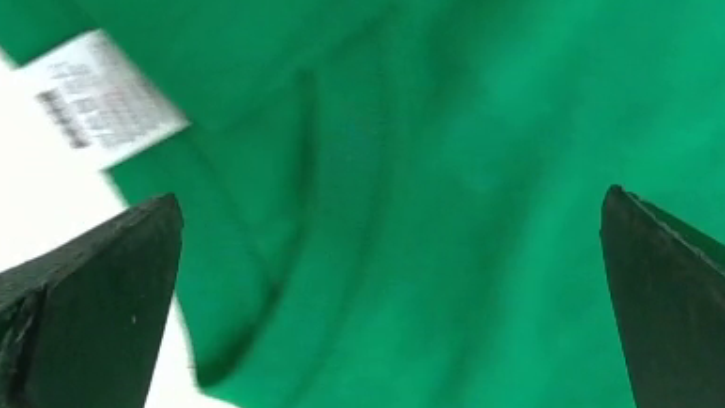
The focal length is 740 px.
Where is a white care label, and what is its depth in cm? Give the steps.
Position in the image: (111, 115)
Edge pixels: (61, 45), (142, 151)
Apparent span = sqrt((142 - 61)**2 + (151 - 45)**2) = 133 px
Actual span ~ 3.2 cm
Distance = focal length * actual span / apparent span = 740 * 3.2 / 133 = 17.8 cm
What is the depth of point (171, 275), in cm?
14.4
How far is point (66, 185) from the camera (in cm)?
19.3
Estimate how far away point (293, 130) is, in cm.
18.4
